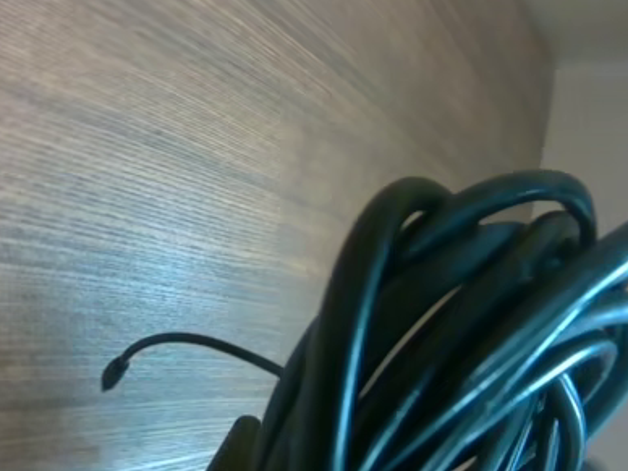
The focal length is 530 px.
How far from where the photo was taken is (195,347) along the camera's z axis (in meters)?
0.30

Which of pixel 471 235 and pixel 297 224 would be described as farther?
pixel 297 224

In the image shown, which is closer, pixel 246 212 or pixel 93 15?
pixel 93 15

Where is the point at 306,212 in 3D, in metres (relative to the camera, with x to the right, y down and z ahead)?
(-0.006, -0.016, 0.370)

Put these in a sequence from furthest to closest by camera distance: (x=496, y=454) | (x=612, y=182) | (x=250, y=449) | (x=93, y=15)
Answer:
(x=612, y=182) > (x=93, y=15) > (x=496, y=454) > (x=250, y=449)

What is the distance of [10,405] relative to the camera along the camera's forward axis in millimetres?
216

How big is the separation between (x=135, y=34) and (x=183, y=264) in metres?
0.12

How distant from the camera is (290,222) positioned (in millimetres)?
356

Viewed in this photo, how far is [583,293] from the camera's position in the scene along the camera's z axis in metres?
0.08

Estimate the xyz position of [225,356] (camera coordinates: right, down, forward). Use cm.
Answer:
(-5.5, 7.5, 32.0)

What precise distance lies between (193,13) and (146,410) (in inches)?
8.34

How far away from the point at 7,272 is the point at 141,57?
0.389 ft

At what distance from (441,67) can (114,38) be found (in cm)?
35.2

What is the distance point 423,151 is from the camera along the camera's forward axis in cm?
50.2

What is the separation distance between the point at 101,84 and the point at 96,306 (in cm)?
10.4

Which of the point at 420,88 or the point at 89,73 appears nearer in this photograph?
the point at 89,73

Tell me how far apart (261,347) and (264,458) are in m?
0.28

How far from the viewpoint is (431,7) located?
482 mm

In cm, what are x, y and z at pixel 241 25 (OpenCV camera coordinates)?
(-4.1, -12.0, 30.2)

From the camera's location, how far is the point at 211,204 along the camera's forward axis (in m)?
0.30

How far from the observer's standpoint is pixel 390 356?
80 mm

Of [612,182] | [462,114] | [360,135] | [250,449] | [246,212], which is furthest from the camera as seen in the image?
[612,182]

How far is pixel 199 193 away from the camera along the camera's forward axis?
0.952 ft
